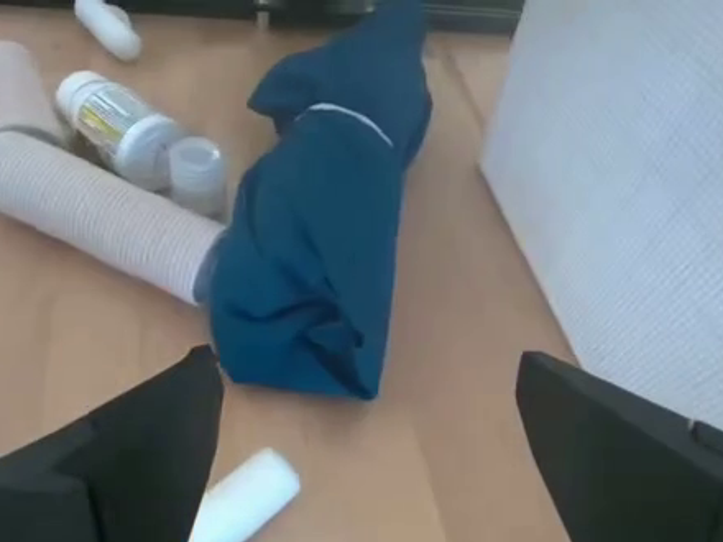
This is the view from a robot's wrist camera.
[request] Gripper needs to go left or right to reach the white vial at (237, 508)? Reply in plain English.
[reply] Left, as far as I can tell.
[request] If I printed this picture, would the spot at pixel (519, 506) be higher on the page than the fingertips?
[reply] No.
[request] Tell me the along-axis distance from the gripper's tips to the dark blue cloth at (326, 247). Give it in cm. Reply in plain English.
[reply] Roughly 15 cm ahead of the tips.
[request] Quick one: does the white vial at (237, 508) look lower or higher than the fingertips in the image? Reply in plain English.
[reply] The white vial at (237, 508) is lower in the image.
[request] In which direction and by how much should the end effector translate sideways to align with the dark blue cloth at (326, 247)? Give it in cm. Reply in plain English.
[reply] It comes to 1 cm left.
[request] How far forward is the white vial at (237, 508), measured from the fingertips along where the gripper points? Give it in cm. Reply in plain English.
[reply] 9 cm from the fingertips.
